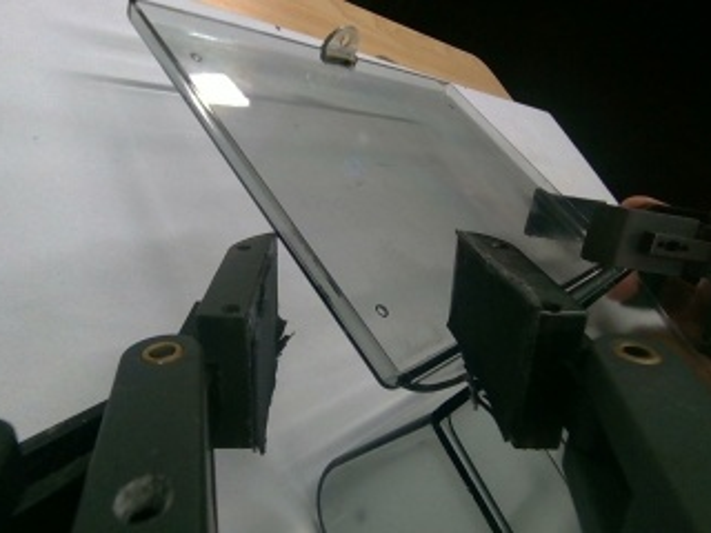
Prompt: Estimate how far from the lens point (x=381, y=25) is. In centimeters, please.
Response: 40.6 cm.

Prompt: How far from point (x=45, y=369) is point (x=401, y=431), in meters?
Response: 0.094 m.

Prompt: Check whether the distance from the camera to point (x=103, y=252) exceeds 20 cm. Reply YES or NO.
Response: NO.

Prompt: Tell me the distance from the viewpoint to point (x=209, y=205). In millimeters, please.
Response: 141 mm.

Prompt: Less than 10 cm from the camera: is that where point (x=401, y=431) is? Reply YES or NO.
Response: NO.

